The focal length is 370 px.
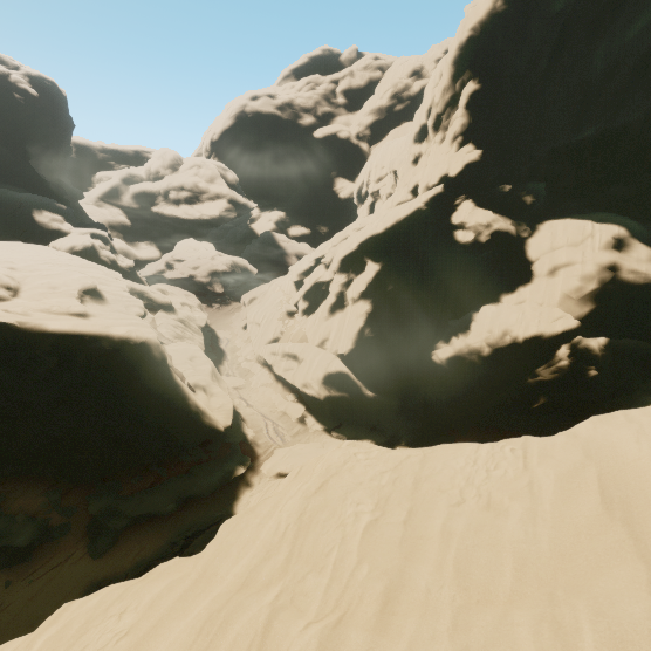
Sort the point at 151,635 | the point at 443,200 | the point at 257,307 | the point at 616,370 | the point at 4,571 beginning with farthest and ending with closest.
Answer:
the point at 257,307 → the point at 443,200 → the point at 616,370 → the point at 4,571 → the point at 151,635

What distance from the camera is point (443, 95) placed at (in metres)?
36.8

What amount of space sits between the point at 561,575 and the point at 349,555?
170 inches

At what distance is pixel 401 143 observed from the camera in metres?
55.9

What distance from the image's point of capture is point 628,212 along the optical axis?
31.7 meters

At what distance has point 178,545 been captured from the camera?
20757 mm

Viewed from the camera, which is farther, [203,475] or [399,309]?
[399,309]

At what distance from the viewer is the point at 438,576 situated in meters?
7.88

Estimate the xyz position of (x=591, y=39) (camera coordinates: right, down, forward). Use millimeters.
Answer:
(20831, -22509, 30656)

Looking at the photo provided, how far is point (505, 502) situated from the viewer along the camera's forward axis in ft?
31.8

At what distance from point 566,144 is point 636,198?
27.3 feet

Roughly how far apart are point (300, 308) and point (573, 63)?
3225 cm

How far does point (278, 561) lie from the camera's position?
9440mm

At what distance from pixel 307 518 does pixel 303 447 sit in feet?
66.0

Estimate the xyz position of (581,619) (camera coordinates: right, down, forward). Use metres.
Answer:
(3.76, 4.36, 5.76)

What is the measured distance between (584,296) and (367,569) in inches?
1040

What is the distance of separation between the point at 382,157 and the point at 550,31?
27368mm

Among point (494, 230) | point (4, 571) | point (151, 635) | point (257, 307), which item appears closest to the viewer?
point (151, 635)

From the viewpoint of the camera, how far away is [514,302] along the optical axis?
29807 mm

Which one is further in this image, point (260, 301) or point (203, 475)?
point (260, 301)

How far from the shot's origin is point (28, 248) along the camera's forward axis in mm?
32668

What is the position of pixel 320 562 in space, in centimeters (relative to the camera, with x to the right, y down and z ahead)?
(-15, 574, 908)
